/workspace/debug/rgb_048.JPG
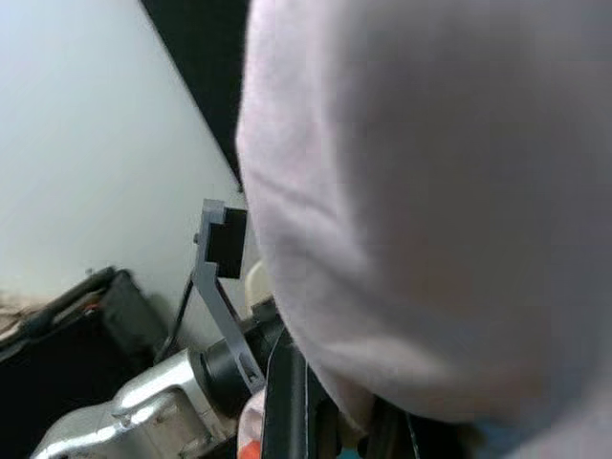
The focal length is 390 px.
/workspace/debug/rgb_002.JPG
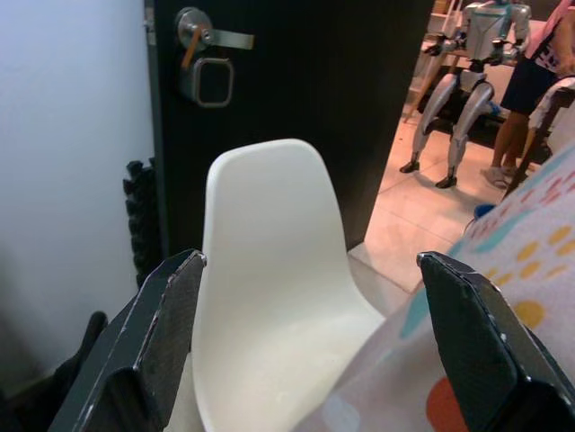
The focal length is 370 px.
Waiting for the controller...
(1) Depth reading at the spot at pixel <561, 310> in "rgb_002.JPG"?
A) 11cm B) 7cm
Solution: A) 11cm
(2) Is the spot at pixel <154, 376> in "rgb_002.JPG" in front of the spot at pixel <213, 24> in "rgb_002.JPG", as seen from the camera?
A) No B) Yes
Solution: B) Yes
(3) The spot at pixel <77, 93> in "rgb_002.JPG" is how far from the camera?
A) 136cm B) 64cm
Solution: B) 64cm
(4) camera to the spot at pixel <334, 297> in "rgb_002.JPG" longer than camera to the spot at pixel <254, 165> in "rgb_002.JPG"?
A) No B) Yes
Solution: B) Yes
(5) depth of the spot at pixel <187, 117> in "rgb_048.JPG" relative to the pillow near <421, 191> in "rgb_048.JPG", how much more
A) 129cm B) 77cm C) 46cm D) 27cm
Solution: B) 77cm
